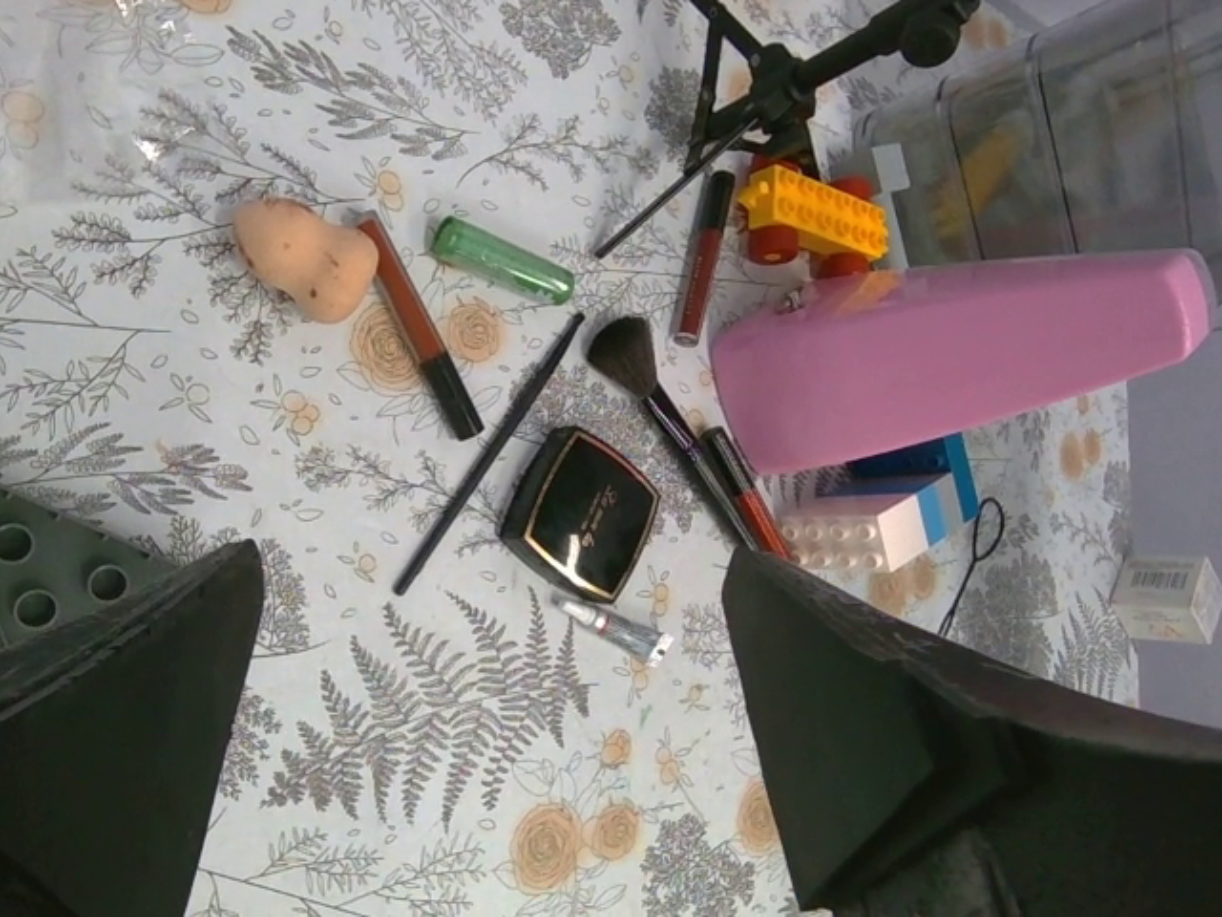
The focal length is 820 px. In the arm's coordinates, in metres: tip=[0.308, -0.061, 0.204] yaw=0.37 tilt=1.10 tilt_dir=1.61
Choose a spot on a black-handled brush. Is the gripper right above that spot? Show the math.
Black-handled brush: at (623, 344)
Spot straight below the gripper: (229, 571)
Gap right in the picture ~ 0.179 m
Gap up in the picture ~ 0.111 m
Picture right, in the arm's axes = (cos(yaw), sin(yaw)) = (cos(0.37), sin(0.37)) = (0.932, 0.362)
Picture up, in the arm's axes = (-sin(yaw), cos(yaw)) = (-0.362, 0.932)
Move = gap right * picture right + gap up * picture up = 0.179 * (0.932, 0.362) + 0.111 * (-0.362, 0.932) = (0.127, 0.168) m
Target = tip + move = (0.308, -0.061) + (0.127, 0.168) = (0.435, 0.107) m
Length of the move = sqrt(0.127**2 + 0.168**2) = 0.211 m
Lined up (within 0.02 m)? 0.211 >= 0.02, so no
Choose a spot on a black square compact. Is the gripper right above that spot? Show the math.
Black square compact: at (577, 520)
Spot straight below the gripper: (229, 571)
Gap right in the picture ~ 0.149 m
Gap up in the picture ~ 0.024 m
Picture right, in the arm's axes = (cos(yaw), sin(yaw)) = (cos(0.37), sin(0.37)) = (0.932, 0.362)
Picture up, in the arm's axes = (-sin(yaw), cos(yaw)) = (-0.362, 0.932)
Move = gap right * picture right + gap up * picture up = 0.149 * (0.932, 0.362) + 0.024 * (-0.362, 0.932) = (0.130, 0.076) m
Target = tip + move = (0.308, -0.061) + (0.130, 0.076) = (0.438, 0.015) m
Length of the move = sqrt(0.130**2 + 0.076**2) = 0.151 m
Lined up (within 0.02 m)? 0.151 >= 0.02, so no
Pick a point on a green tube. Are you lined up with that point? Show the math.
Green tube: at (464, 247)
Spot straight below the gripper: (229, 571)
Gap right in the picture ~ 0.088 m
Gap up in the picture ~ 0.139 m
Picture right, in the arm's axes = (cos(yaw), sin(yaw)) = (cos(0.37), sin(0.37)) = (0.932, 0.362)
Picture up, in the arm's axes = (-sin(yaw), cos(yaw)) = (-0.362, 0.932)
Move = gap right * picture right + gap up * picture up = 0.088 * (0.932, 0.362) + 0.139 * (-0.362, 0.932) = (0.032, 0.161) m
Target = tip + move = (0.308, -0.061) + (0.032, 0.161) = (0.340, 0.100) m
Length of the move = sqrt(0.032**2 + 0.161**2) = 0.164 m
Lined up (within 0.02 m)? 0.164 >= 0.02, so no
